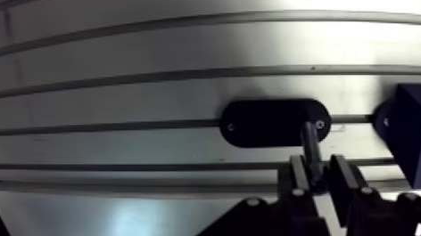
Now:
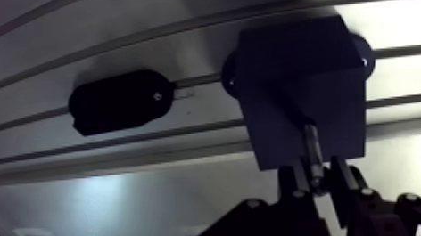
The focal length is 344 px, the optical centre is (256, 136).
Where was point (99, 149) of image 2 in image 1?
[222, 172]
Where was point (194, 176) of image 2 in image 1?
hidden
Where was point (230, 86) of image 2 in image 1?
[381, 126]
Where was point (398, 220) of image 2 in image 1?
on the gripper
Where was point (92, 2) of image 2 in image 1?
[291, 26]
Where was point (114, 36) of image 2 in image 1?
[298, 62]
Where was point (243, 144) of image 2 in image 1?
hidden
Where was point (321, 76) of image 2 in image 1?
out of view
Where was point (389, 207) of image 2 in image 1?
on the gripper
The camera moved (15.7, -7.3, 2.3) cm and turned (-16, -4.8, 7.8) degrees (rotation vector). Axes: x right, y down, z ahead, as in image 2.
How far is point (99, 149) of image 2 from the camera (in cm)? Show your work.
Match in image 1: (222, 172)
Lens distortion: too large to triangulate
Estimated depth ≈ 33.0 cm
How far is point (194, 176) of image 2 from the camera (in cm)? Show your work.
Match in image 1: hidden, so can't triangulate
Estimated depth ≈ 34.3 cm
